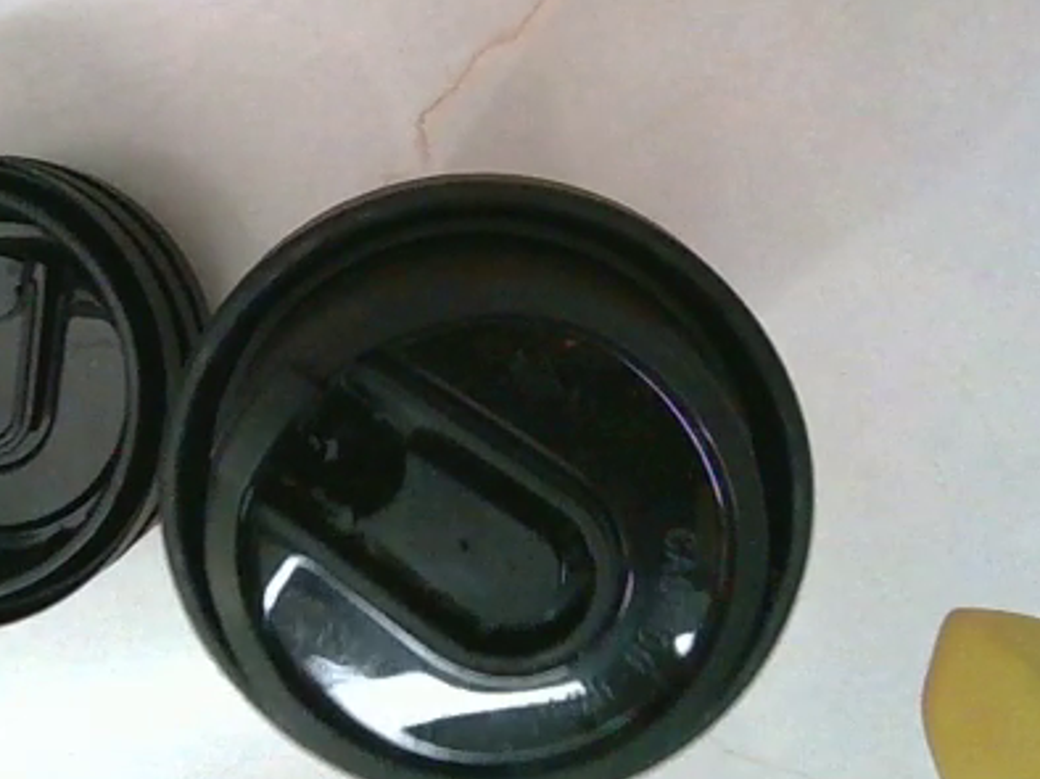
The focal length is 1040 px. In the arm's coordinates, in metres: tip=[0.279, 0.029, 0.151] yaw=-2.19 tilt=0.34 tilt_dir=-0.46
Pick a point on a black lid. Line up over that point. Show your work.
Black lid: pixel (487, 484)
Going straight down, the gripper lands at: (430, 527)
Error right in the picture ≈ 0.007 m
Error up in the picture ≈ 0.005 m
Picture right, in the arm's axes = (cos(yaw), sin(yaw)) = (cos(-2.19), sin(-2.19)) = (-0.580, -0.814)
Picture up, in the arm's axes = (-sin(yaw), cos(yaw)) = (0.814, -0.580)
Move = error right * picture right + error up * picture up = 0.007 * (-0.580, -0.814) + 0.005 * (0.814, -0.580) = (0.000, -0.009) m
New position = tip + move = (0.279, 0.029) + (0.000, -0.009) = (0.279, 0.020) m
Length of the move = sqrt(0.000^2 + (-0.009)^2) = 0.009 m
Lined up before the move (within 0.02 m)? 0.009 < 0.02, so yes
